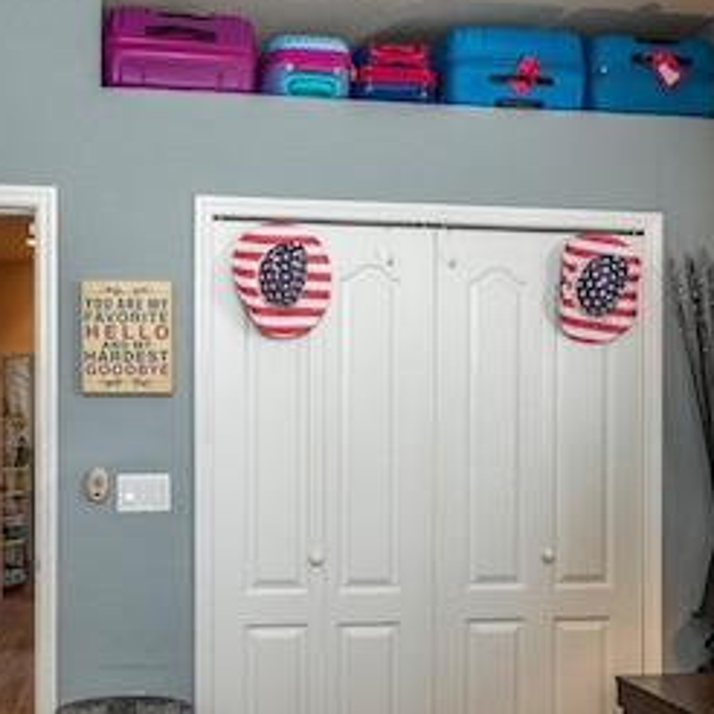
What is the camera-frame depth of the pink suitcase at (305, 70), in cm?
290.0
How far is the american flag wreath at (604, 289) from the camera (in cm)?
298.8
